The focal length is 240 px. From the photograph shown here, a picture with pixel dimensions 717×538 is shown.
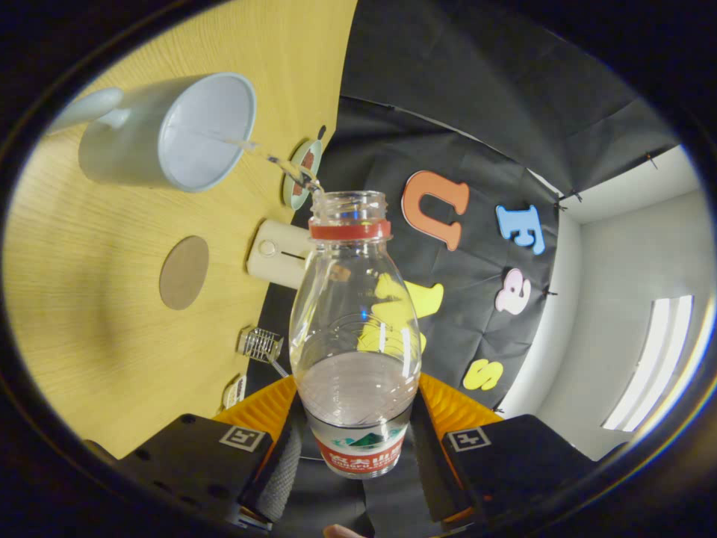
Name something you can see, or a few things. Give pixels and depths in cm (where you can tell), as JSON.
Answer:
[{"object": "small round dish", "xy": [302, 172]}, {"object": "round brown coaster", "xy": [184, 271], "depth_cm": 24.5}, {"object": "pale blue-grey cup", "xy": [171, 131]}, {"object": "thin clear stream", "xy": [275, 161]}, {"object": "cream-coloured box", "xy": [275, 253], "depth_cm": 43.4}, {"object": "clear plastic bottle", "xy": [355, 314]}]

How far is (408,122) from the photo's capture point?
0.862m

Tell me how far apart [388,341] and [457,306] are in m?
0.941

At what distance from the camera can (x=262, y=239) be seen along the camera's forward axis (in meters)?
0.432

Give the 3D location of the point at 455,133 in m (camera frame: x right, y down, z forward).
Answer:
(0.448, -0.731, 0.912)

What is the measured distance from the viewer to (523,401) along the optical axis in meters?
1.165

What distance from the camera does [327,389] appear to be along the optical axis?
0.288 feet

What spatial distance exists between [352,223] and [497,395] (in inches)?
58.47

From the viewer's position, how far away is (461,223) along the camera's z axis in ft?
3.063

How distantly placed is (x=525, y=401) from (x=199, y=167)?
2008 mm

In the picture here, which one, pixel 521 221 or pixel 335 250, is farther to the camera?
pixel 521 221

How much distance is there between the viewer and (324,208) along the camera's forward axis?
8.9 centimetres

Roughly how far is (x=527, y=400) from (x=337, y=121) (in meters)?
2.201

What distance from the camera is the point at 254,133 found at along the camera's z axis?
11.02 inches

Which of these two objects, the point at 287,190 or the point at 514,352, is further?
the point at 514,352

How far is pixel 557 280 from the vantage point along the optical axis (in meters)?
1.186

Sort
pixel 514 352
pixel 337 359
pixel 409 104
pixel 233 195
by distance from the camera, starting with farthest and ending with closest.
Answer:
pixel 514 352 > pixel 409 104 > pixel 233 195 > pixel 337 359

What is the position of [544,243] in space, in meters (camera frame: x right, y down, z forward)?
(1.071, -0.185, 1.113)
